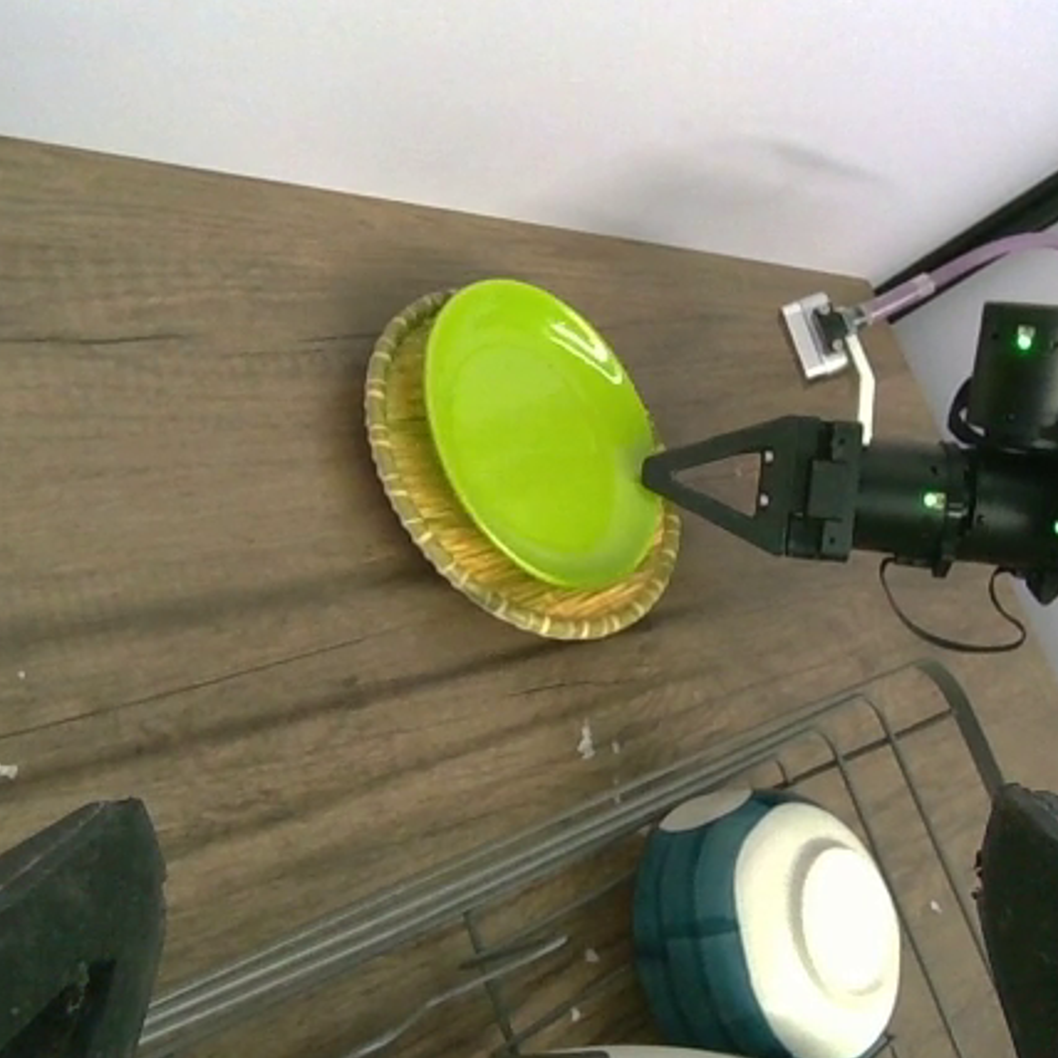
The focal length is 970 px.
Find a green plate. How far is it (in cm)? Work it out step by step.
Pixel: (541, 429)
Edge pixels: (469, 289), (615, 581)
Size in the image = sqrt((615 - 469)^2 + (581 - 289)^2) = 326 px
Real size ≈ 15.2 cm
Distance from the camera = focal length * real size / size in the image = 970 * 15.2 / 326 = 45.2 cm
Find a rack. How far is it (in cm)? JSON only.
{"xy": [551, 878], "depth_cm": 39.1}
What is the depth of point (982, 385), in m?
0.449
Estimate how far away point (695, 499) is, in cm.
48.0
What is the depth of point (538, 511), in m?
0.449
